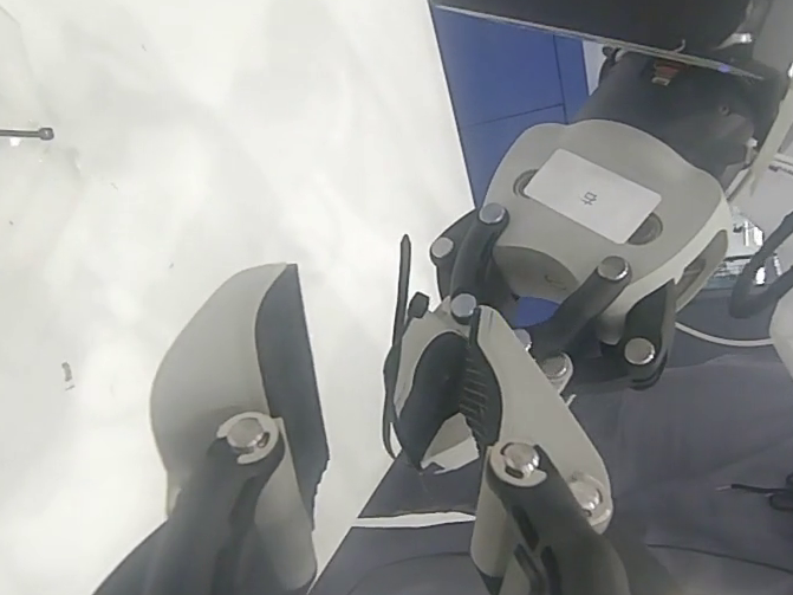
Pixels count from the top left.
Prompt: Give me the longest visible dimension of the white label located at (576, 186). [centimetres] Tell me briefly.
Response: 3.8 centimetres.

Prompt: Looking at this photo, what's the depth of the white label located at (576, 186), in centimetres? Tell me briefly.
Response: Somewhere near 18.0 centimetres.

